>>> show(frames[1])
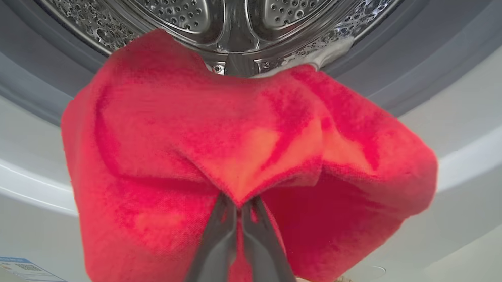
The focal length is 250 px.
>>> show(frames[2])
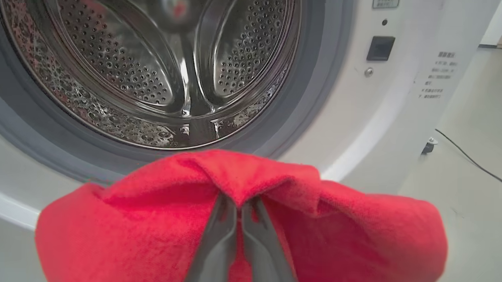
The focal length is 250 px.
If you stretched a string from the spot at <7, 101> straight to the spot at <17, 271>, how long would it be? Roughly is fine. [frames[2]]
They're about 22 centimeters apart.
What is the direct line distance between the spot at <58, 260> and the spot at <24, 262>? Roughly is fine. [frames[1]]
They're about 5 centimeters apart.
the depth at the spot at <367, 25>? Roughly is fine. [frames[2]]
It's 22 centimeters away.
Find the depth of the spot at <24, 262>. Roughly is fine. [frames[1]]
Looks like 26 centimeters.
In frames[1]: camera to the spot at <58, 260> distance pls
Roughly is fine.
About 26 centimeters from the camera.
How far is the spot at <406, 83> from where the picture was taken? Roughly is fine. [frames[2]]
24 centimeters from the camera.
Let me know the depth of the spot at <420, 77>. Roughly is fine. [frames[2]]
24 centimeters.
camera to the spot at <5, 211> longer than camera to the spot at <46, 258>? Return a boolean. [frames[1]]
false
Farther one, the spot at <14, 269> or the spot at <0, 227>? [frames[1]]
The spot at <14, 269> is further away.
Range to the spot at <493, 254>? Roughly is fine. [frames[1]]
Estimated at 47 centimeters.
